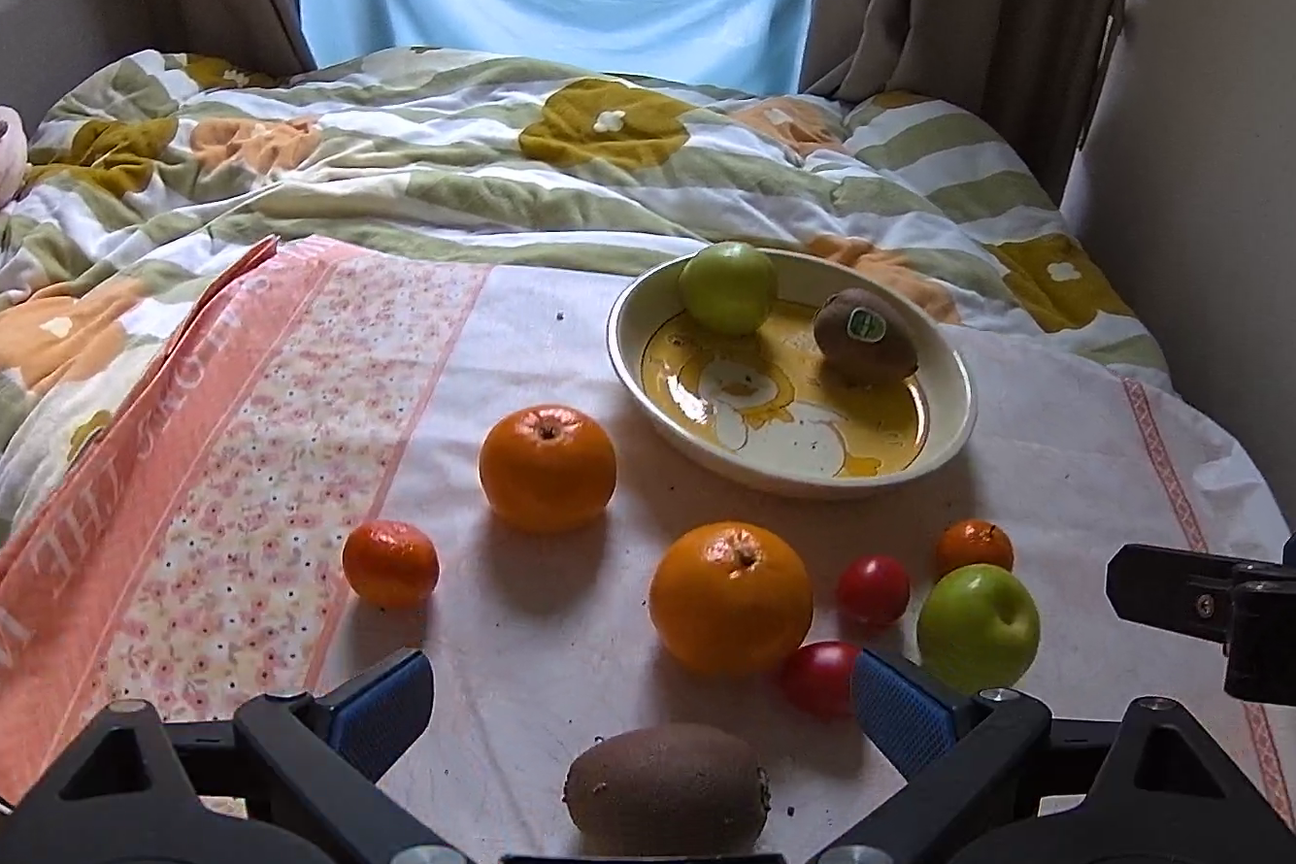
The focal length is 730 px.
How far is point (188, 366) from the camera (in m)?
0.37
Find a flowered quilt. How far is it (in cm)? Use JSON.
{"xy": [882, 183], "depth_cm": 89.3}
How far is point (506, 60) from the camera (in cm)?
109.0
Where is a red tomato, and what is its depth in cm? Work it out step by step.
Pixel: (872, 591)
Edges: (859, 621), (891, 557)
Span in pixels = √((891 − 859)² + (621 − 557)²) = 72 px
Physical span ≈ 3.0 cm
Depth = focal length × physical span / span in pixels = 730 × 3.0 / 72 = 30.4 cm
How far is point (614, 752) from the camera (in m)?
0.22
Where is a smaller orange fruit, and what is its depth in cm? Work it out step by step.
Pixel: (386, 556)
Edges: (390, 520), (390, 608)
Span in pixels = 608 − 520 = 88 px
Physical span ≈ 3.5 cm
Depth = focal length × physical span / span in pixels = 730 × 3.5 / 88 = 29.0 cm
